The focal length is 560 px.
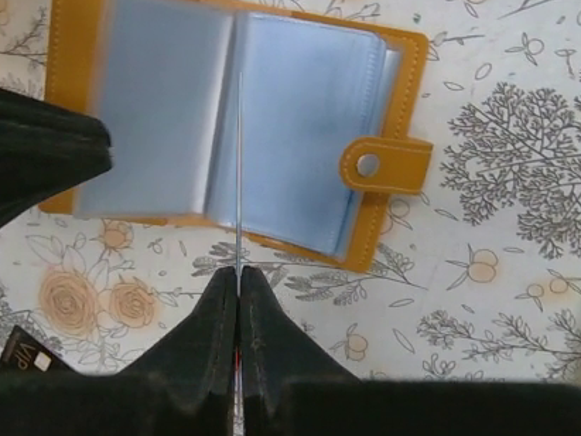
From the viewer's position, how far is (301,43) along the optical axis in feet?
0.749

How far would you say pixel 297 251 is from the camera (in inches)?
10.11

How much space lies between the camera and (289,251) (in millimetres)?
259

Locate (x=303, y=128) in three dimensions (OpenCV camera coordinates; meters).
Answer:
(0.005, -0.038, 0.237)

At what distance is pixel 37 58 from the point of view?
10.74 inches

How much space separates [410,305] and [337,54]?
0.115 meters

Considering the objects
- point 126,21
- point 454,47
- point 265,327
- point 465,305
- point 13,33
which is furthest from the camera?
point 13,33

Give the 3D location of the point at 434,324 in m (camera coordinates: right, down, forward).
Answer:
(0.064, 0.048, 0.256)

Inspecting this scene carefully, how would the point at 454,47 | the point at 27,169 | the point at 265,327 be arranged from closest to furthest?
1. the point at 265,327
2. the point at 27,169
3. the point at 454,47

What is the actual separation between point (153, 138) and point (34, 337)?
167mm

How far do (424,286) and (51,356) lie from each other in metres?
0.217

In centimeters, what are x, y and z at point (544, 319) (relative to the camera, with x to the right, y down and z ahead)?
(10.7, 4.3, 24.3)

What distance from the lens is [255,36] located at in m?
0.231

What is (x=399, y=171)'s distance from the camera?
0.220 m

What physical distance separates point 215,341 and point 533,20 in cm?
18.8

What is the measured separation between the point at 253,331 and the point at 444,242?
0.540 feet

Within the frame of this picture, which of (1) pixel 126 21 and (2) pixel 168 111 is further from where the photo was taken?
(2) pixel 168 111

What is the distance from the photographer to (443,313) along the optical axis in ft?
0.832

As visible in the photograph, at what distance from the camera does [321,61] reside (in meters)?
0.228

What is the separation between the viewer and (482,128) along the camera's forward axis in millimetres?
230

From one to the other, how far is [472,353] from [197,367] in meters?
0.201

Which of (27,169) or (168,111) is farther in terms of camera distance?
(168,111)

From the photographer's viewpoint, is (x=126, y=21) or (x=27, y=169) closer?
(x=27, y=169)
